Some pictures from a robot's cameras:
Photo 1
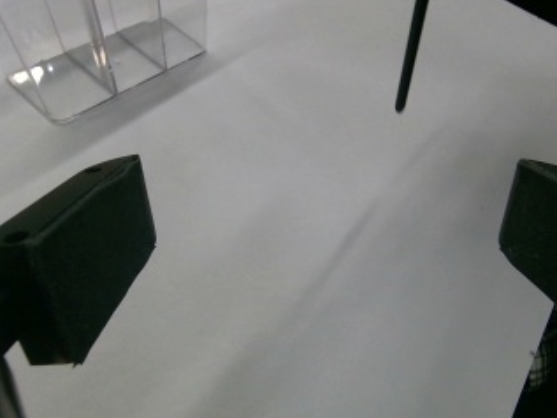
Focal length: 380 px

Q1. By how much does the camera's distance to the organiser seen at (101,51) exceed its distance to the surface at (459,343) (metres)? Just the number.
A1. 0.031

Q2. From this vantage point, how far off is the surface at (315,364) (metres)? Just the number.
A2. 0.190

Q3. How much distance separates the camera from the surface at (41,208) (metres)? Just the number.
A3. 0.069

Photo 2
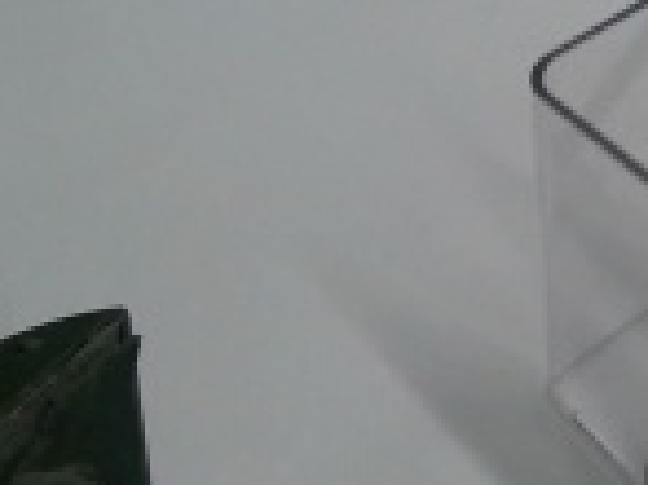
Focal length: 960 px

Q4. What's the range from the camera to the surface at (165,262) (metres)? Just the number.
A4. 0.282

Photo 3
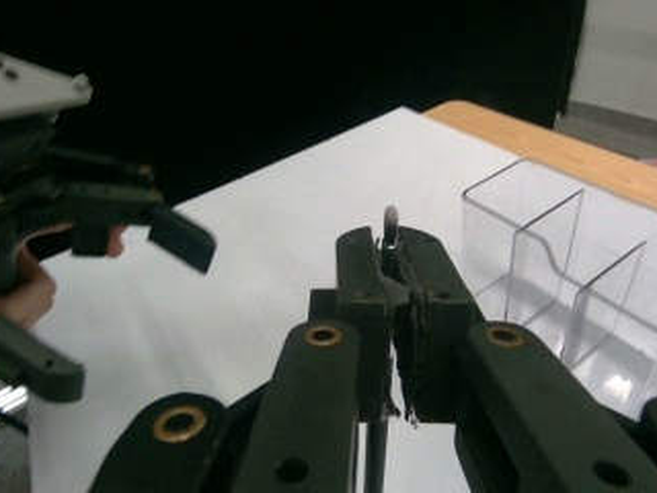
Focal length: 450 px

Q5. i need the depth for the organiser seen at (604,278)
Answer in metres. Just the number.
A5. 0.231

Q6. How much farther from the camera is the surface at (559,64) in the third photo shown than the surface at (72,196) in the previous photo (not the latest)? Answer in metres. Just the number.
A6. 1.007

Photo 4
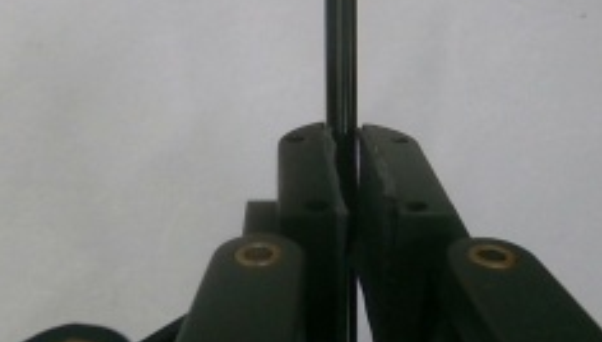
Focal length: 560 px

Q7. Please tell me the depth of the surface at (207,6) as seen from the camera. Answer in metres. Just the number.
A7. 0.208

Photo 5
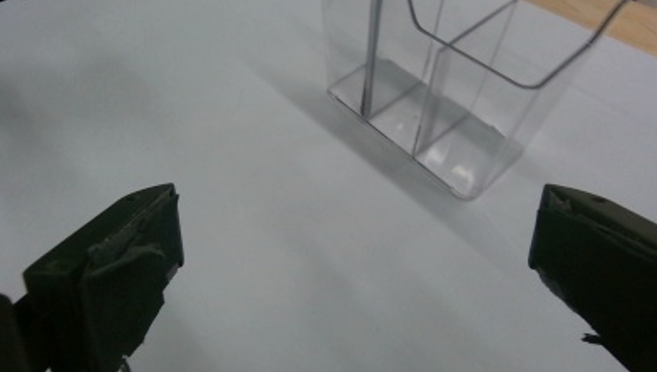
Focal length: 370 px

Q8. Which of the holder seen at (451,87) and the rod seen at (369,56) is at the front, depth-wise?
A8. holder

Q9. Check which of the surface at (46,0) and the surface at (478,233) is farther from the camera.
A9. surface at (46,0)

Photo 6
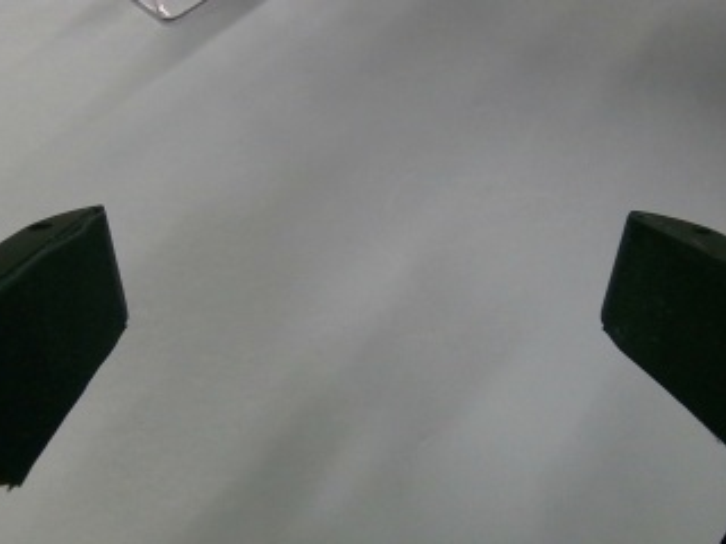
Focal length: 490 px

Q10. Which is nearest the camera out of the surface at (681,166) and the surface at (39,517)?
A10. surface at (39,517)

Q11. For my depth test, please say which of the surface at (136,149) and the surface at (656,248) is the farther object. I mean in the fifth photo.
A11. surface at (136,149)

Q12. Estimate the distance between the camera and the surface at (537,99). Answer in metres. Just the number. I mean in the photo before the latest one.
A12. 0.143

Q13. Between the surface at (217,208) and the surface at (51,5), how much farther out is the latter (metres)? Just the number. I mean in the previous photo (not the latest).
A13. 0.125

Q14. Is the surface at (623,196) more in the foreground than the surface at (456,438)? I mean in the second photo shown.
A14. Yes

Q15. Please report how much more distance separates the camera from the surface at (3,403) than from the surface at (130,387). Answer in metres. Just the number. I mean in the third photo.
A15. 0.902

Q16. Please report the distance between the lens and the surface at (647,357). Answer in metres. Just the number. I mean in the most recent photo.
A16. 0.085

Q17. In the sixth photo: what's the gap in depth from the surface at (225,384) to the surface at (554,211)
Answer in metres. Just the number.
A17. 0.030

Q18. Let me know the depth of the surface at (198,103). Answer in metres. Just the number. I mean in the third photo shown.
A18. 1.154

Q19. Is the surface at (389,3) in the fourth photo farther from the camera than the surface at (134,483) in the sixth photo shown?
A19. Yes

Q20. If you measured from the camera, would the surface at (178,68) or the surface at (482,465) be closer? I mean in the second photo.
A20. surface at (482,465)

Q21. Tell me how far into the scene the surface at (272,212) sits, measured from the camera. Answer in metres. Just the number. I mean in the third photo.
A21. 0.473

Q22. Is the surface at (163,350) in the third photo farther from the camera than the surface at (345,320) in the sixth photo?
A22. Yes

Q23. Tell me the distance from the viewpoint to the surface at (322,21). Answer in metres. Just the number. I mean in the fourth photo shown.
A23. 0.210

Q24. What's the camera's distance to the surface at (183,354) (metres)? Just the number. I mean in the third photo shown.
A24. 0.345

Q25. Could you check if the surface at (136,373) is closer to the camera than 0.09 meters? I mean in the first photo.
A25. No

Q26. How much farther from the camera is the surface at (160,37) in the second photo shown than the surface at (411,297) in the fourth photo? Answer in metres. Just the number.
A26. 0.262

